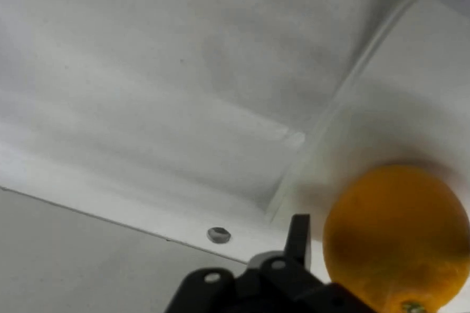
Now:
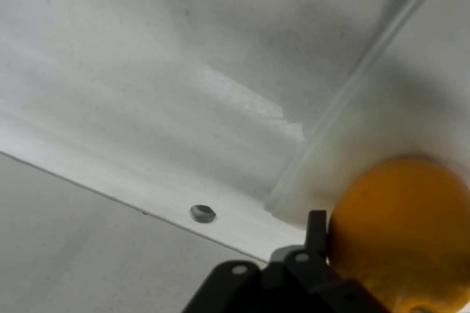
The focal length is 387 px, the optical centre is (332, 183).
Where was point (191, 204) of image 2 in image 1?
[208, 227]
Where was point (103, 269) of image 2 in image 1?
[133, 293]
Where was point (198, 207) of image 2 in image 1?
[214, 230]
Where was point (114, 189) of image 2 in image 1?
[138, 220]
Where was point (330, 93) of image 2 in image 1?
[318, 114]
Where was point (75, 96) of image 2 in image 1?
[96, 141]
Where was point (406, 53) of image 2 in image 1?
[381, 71]
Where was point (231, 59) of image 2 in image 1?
[226, 95]
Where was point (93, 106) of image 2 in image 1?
[112, 149]
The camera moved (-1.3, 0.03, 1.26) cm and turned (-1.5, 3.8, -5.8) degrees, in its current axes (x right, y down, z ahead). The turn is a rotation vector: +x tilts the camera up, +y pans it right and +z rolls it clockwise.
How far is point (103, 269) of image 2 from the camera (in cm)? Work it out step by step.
In image 1: (133, 293)
Lens distortion: small
Corrected for the turn = (133, 293) rotated by (1.5, -3.8, 5.8) degrees = (91, 264)
Disparity in x = 91 - 103 = -12 px
Pixels from centre = 91 - 332 = -241 px
Depth = (focal length * move right - pixels from centre * move ahead) / disparity = (387 * (-1.3) - (-241) * 1.26) / (-12) = (-503.1 - (-303.66)) / (-12) = -199.44 / (-12) = 16.6 cm
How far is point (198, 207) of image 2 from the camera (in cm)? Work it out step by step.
In image 1: (214, 230)
Lens distortion: small
Corrected for the turn = (214, 230) rotated by (1.5, -3.8, 5.8) degrees = (182, 207)
Disparity in x = 182 - 198 = -16 px
Pixels from centre = 182 - 332 = -150 px
Depth = (focal length * move right - pixels from centre * move ahead) / disparity = (387 * (-1.3) - (-150) * 1.26) / (-16) = (-503.1 - (-189)) / (-16) = -314.1 / (-16) = 19.6 cm
